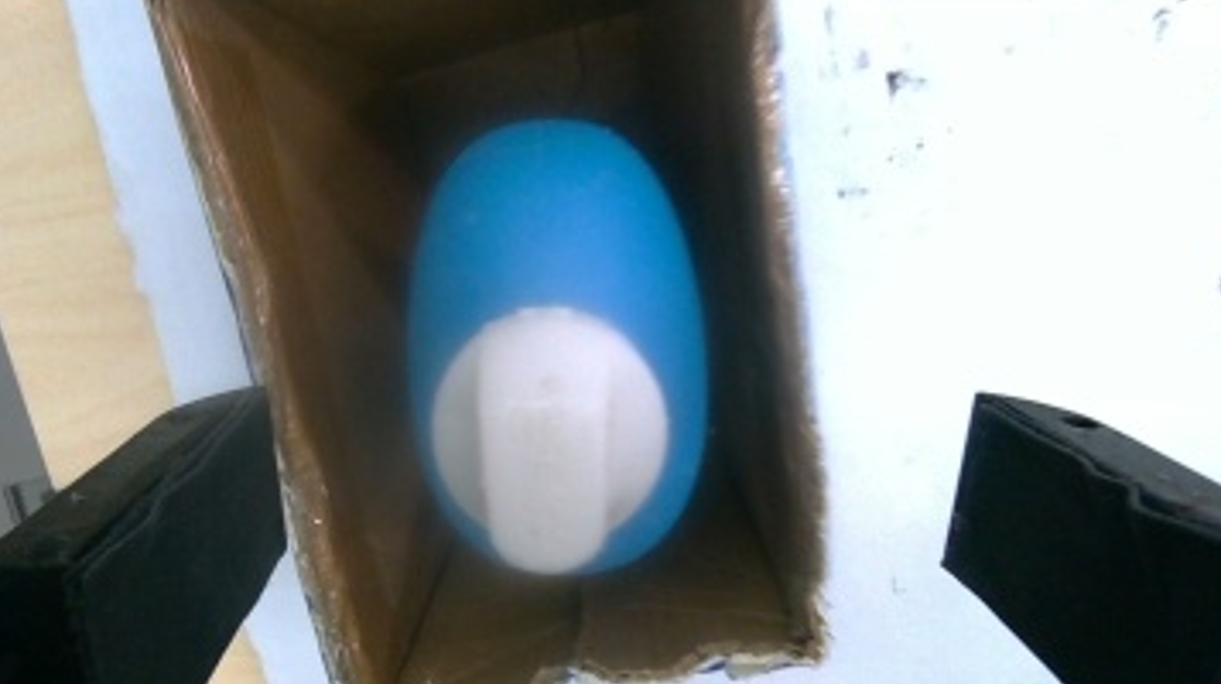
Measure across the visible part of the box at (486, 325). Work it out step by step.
Real span ≈ 9.7 cm
Edge pixels: (251, 349), (796, 294)
Span in pixels = √((796 − 251)² + (349 − 294)²) = 548 px
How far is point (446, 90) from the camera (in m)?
0.276
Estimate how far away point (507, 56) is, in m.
0.272
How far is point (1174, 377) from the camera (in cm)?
27.8
